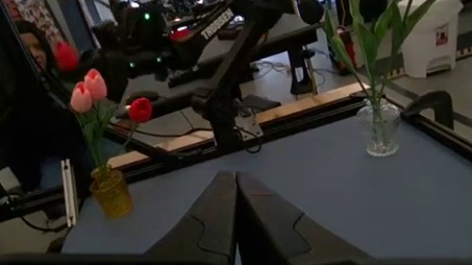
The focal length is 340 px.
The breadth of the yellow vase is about 0.066 m.
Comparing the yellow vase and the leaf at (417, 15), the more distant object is the yellow vase.
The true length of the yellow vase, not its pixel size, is 0.106 m.
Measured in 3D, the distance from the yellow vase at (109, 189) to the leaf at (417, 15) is 0.593 m.
